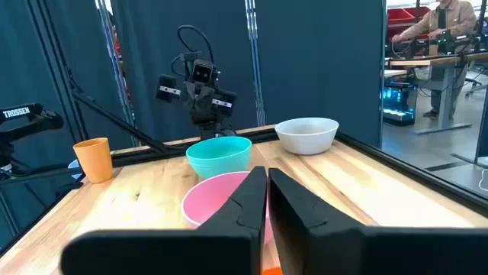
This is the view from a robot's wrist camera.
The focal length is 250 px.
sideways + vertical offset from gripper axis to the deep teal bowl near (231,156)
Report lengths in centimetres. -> 3 centimetres left, 16 centimetres down
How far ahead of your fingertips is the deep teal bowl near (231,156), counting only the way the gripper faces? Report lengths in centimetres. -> 37 centimetres
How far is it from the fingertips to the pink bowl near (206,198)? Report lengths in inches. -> 12 inches
